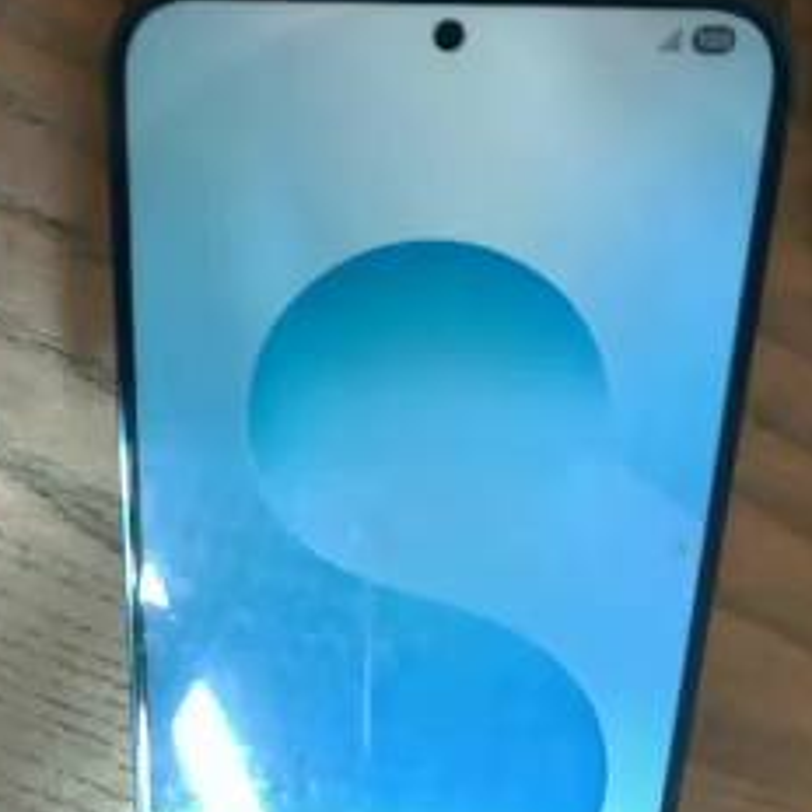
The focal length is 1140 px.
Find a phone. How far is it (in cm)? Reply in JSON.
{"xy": [446, 173], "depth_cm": 12.5}
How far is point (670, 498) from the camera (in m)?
0.137
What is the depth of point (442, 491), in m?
0.138
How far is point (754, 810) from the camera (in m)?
0.166
